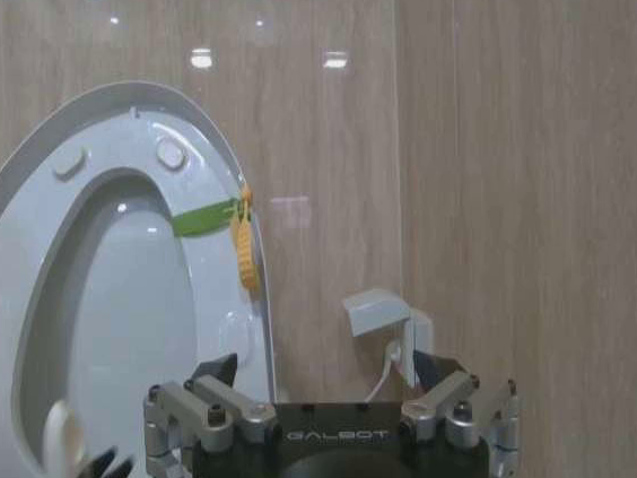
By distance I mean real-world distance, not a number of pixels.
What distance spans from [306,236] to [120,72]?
459mm

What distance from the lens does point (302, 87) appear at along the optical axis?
79.6 centimetres

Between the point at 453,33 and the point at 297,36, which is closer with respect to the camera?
the point at 453,33

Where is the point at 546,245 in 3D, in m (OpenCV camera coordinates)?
(0.255, 0.006, 0.411)

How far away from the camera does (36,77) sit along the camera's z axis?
0.722 m

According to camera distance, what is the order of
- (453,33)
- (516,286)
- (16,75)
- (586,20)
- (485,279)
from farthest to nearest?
(16,75) → (453,33) → (485,279) → (516,286) → (586,20)

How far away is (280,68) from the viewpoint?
0.793 meters

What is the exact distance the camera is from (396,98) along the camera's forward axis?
0.821m

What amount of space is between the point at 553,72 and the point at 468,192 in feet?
0.636

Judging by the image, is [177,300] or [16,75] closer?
[177,300]

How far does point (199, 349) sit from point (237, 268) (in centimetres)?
8.4

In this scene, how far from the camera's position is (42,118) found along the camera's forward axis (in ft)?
2.360

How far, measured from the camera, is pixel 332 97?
0.803 metres

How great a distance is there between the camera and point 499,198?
0.496 metres

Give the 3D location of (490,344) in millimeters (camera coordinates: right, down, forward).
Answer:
(246, 113, 521)

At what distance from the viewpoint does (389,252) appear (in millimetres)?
790

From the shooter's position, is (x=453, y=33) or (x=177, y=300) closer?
(x=177, y=300)

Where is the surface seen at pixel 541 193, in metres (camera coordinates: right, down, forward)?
(0.254, -0.039, 0.418)

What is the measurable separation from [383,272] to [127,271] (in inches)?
19.59

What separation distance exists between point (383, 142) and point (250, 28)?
0.342 meters

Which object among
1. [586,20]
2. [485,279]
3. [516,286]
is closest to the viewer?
[586,20]

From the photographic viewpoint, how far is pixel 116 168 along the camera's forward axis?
1.569 ft

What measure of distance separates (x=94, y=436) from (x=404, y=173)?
2.177ft
